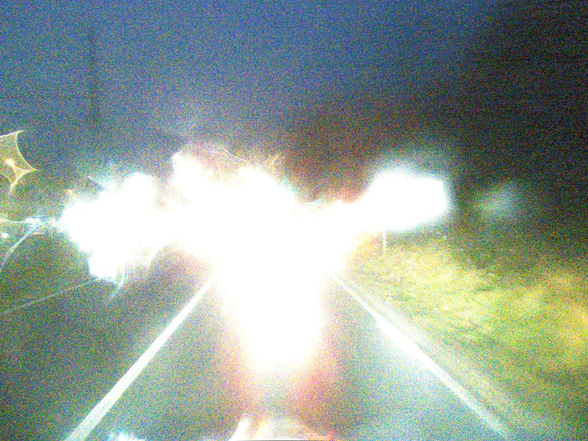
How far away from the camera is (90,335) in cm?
776

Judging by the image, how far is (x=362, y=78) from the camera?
17.2m

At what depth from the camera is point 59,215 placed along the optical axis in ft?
201

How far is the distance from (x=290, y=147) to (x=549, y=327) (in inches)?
316

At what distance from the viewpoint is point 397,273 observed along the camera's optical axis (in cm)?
1410

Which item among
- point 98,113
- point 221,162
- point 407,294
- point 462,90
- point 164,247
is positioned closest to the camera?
point 407,294

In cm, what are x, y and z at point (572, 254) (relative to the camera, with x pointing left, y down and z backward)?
(-449, 52, -968)

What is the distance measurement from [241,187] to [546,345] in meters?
8.65

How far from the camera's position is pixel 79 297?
1203cm

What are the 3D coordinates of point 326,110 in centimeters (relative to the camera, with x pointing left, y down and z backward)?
(-96, -309, -1746)

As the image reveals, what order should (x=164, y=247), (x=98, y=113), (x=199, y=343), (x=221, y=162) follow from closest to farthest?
(x=199, y=343), (x=221, y=162), (x=164, y=247), (x=98, y=113)

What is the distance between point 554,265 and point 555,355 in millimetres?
4000

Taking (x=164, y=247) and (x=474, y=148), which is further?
(x=164, y=247)

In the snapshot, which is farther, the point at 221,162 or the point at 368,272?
the point at 368,272

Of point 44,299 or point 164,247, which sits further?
point 164,247

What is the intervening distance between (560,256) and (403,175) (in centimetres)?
992

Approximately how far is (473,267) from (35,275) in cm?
1031

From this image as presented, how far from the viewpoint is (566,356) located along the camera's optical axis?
19.3 feet

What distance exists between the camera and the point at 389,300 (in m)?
10.4

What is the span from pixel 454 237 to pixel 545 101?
5.07 meters

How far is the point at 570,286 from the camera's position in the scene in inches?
312

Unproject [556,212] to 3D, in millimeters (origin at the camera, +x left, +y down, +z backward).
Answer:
(-5830, -158, -13305)

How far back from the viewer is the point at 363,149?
1752 cm
